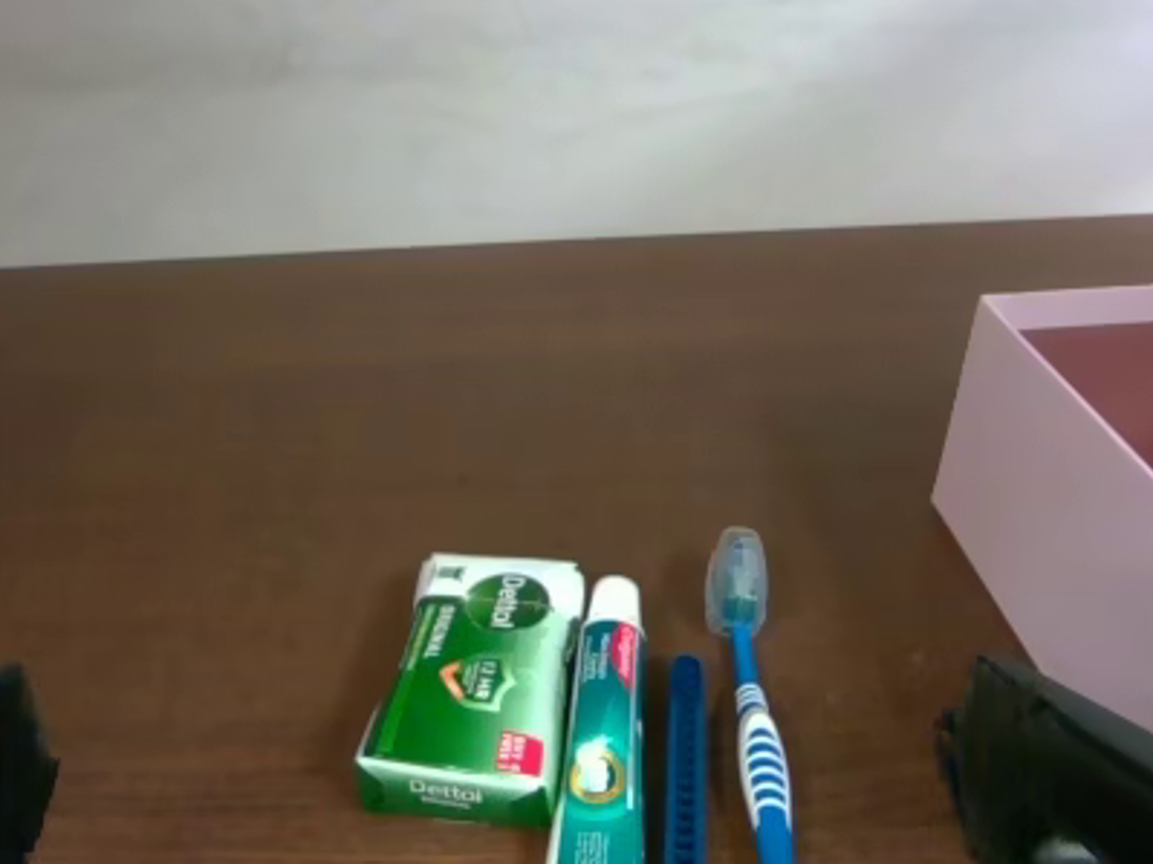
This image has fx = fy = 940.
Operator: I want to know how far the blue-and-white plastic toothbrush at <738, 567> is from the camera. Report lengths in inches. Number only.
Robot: 12.8
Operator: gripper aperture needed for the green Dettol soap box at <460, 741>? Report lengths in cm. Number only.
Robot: 5.1
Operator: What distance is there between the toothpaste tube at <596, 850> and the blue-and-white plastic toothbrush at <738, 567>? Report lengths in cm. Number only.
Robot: 11.3
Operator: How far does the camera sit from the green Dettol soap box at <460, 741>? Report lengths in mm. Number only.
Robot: 264
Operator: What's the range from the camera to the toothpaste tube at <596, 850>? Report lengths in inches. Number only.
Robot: 9.7
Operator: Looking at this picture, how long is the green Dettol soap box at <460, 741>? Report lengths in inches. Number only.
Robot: 3.3
